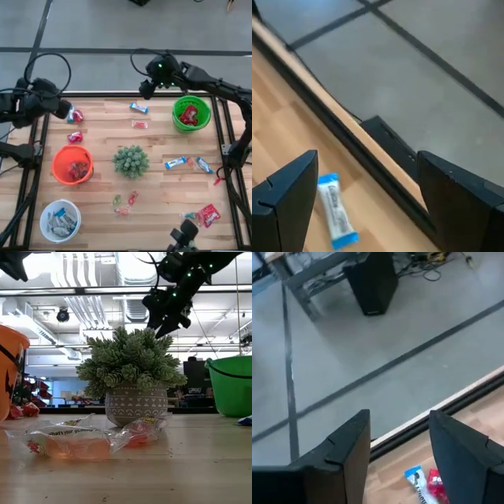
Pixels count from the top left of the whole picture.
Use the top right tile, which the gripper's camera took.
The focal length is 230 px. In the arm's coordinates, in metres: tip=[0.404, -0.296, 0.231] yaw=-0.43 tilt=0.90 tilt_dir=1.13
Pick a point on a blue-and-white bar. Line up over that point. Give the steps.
Blue-and-white bar: pixel (337, 220)
Going straight down, the gripper lands at: (357, 226)
Offset right in the image ~ -0.025 m
Offset up in the image ~ 0.005 m
Image right, in the arm's axes = (cos(yaw), sin(yaw)) = (cos(-0.43), sin(-0.43)) = (0.909, -0.417)
Image up, in the arm's axes = (-sin(yaw), cos(yaw)) = (0.417, 0.909)
Move = offset right * image right + offset up * image up = -0.025 * (0.909, -0.417) + 0.005 * (0.417, 0.909) = (-0.021, 0.015) m
Target = tip + move = (0.404, -0.296) + (-0.021, 0.015) = (0.383, -0.281) m
Distance to move = sqrt((-0.021)**2 + 0.015**2) = 0.026 m
Lined up before moving (within 0.02 m)? 0.026 >= 0.02, so no
